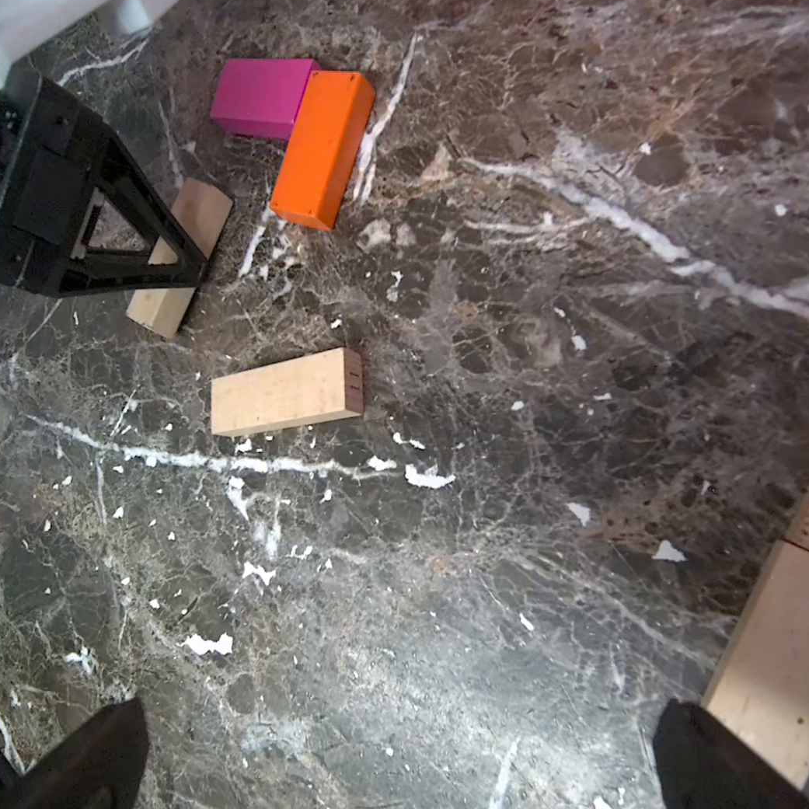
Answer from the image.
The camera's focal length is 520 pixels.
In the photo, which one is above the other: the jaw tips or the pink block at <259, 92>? the pink block at <259, 92>
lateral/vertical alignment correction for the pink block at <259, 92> 7 cm to the left / 11 cm up
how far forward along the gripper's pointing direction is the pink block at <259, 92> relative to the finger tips 23 cm
